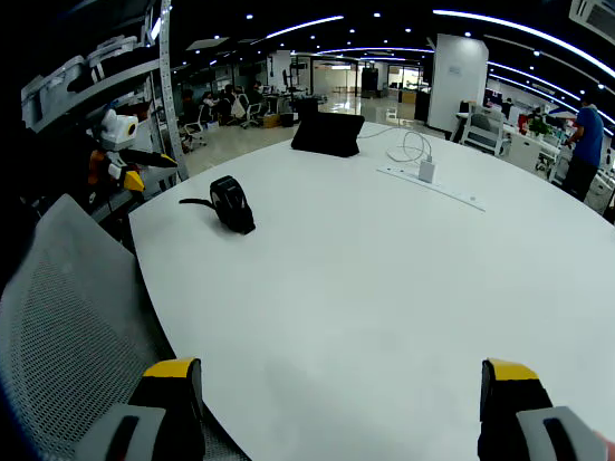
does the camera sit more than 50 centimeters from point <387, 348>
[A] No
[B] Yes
[A]

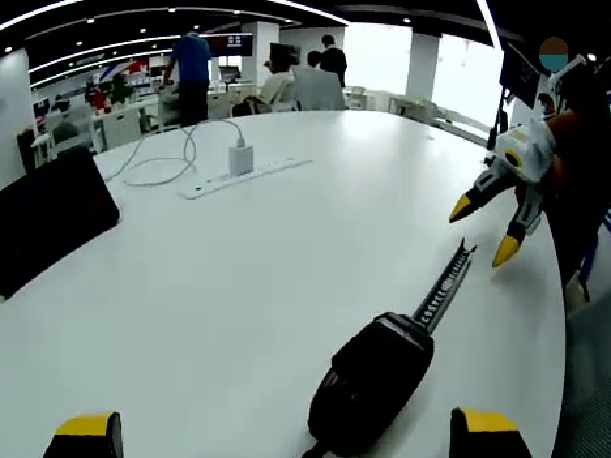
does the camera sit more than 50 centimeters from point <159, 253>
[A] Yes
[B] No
[B]

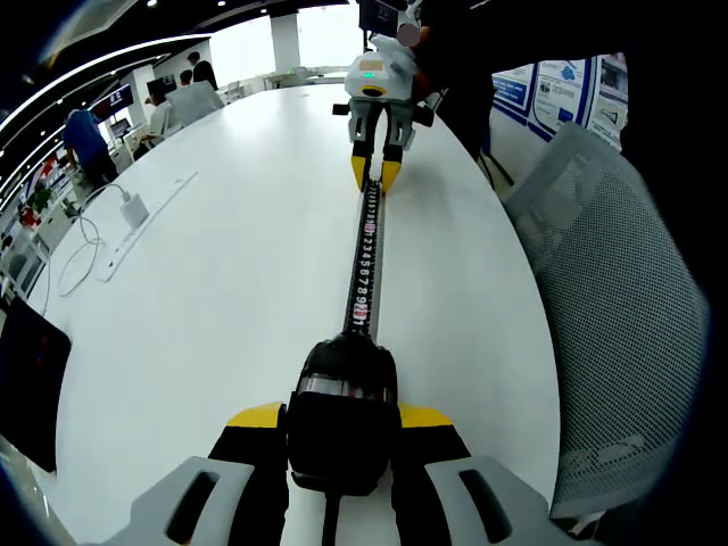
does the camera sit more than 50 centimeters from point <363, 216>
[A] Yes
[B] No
[B]

